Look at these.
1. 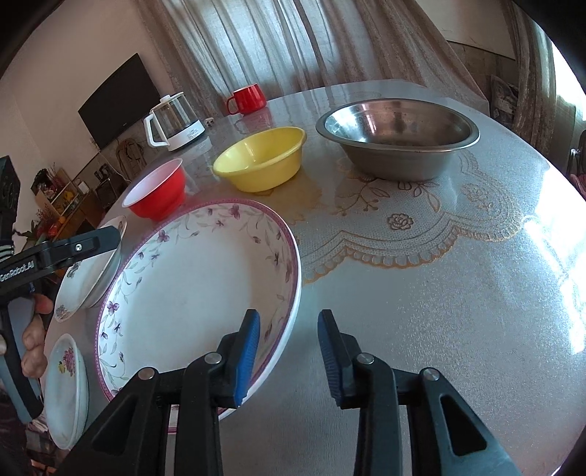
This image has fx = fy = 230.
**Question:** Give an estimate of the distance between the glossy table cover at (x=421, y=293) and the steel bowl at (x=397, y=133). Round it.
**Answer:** Approx. 20 cm

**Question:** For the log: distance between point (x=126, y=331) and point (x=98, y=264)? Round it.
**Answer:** Approx. 20 cm

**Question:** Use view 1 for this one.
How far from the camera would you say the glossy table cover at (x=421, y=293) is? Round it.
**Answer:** Approx. 12 cm

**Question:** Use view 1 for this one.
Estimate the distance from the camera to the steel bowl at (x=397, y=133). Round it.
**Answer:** Approx. 22 cm

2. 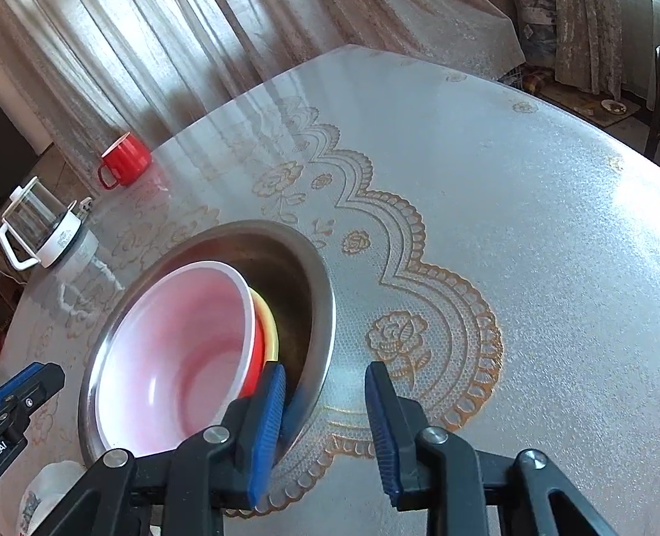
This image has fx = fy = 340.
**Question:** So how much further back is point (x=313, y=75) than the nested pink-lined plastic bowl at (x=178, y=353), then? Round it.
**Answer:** Approx. 36 cm

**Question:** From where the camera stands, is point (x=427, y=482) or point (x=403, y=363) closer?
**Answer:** Point (x=427, y=482)

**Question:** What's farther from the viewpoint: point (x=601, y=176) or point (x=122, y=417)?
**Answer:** Point (x=601, y=176)

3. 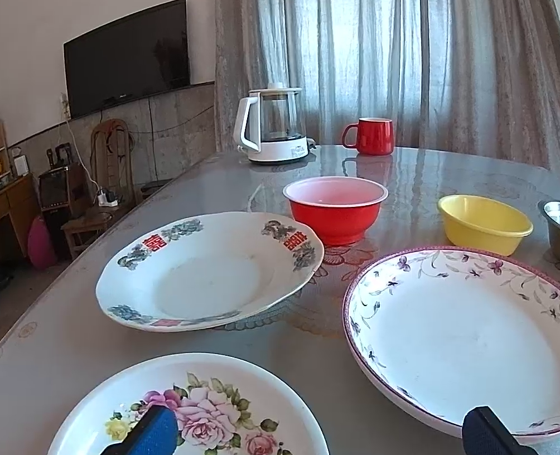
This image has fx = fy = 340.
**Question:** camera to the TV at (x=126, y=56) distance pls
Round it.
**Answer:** Approx. 191 cm

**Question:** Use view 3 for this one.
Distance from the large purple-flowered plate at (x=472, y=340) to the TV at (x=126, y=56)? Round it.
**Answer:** Approx. 241 cm

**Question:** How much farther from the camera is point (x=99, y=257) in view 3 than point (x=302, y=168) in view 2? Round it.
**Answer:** 8 cm

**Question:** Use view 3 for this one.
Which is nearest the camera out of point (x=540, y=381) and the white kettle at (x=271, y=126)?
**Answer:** Point (x=540, y=381)

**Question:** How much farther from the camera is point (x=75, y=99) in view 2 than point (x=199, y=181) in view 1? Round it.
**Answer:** 90 cm

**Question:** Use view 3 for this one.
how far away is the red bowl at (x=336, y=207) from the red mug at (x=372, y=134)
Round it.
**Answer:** Approx. 50 cm

